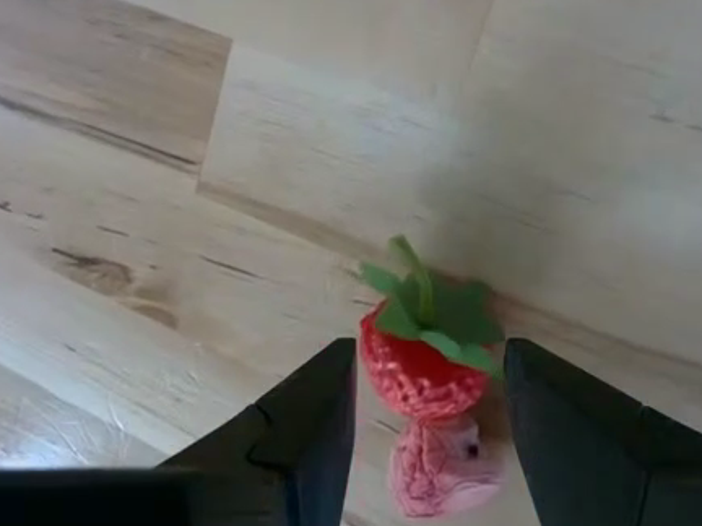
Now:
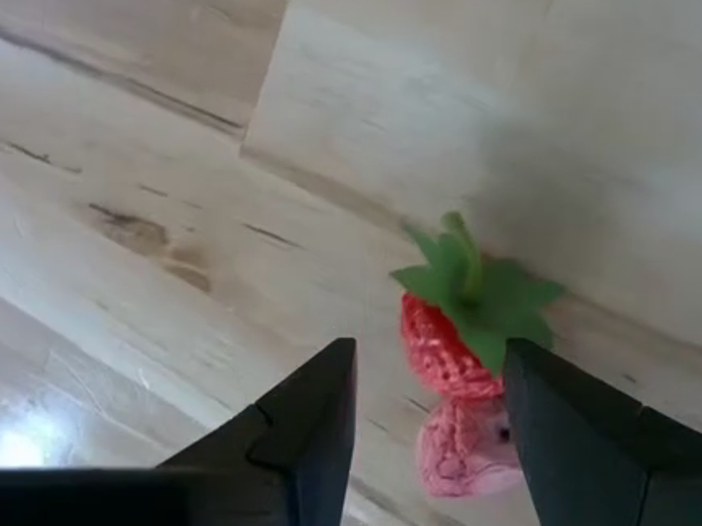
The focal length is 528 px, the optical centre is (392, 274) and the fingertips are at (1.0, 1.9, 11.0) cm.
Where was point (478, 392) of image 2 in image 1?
[439, 411]
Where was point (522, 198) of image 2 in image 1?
[471, 216]
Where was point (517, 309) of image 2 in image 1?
[473, 325]
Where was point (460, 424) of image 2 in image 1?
[427, 444]
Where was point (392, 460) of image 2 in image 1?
[367, 482]
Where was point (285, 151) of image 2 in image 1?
[239, 185]
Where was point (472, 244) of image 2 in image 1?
[420, 266]
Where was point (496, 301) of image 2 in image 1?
[454, 318]
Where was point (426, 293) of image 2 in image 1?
[383, 315]
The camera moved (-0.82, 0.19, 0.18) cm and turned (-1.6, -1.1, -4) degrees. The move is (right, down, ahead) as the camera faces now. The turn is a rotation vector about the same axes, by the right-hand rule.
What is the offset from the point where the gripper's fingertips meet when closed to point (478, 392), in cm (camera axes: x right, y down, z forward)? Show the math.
Same point in image 1: (439, 411)
Lens distortion: small
Corrected for the turn = (439, 411) rotated by (1.6, 1.1, 4) degrees = (440, 399)
Shift in x = 440 - 478 = -38 px
Pixels from centre = 440 - 392 = 48 px
Depth = (focal length · move right - pixels from centre · move ahead) / shift = (528 · (-0.82) - 48 · 0.18) / (-38) = (-432.96 - 8.64) / (-38) = -441.6 / (-38) = 11.6 cm
Right of the camera = (x - centre x) · depth / focal length = (478 - 392) · 11.6 / 528 = 1.9 cm
Down from the camera = (y - centre y) · depth / focal length = (392 - 274) · 11.6 / 528 = 2.6 cm
From the fingertips = (right, down, depth) - fingertips = (1.9, 2.6, 11.6) - (1.0, 1.9, 11.0) = (0.9, 0.7, 0.6) cm
Between the fingers? yes
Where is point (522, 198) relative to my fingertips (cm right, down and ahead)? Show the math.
Same point in image 1: (471, 216)
Lens distortion: small
Corrected for the turn = (471, 216) rotated by (1.6, 1.1, 4) degrees = (486, 207)
Shift in x = 486 - 522 = -36 px
Pixels from centre = 486 - 392 = 94 px
Depth = (focal length · move right - pixels from centre · move ahead) / shift = (528 · (-0.82) - 94 · 0.18) / (-36) = (-432.96 - 16.92) / (-36) = -449.88 / (-36) = 12.5 cm
Right of the camera = (x - centre x) · depth / focal length = (522 - 392) · 12.5 / 528 = 3.1 cm
Down from the camera = (y - centre y) · depth / focal length = (198 - 274) · 12.5 / 528 = -1.8 cm
From the fingertips = (right, down, depth) - fingertips = (3.1, -1.8, 12.5) - (1.0, 1.9, 11.0) = (2.1, -3.7, 1.5) cm
Between the fingers? no
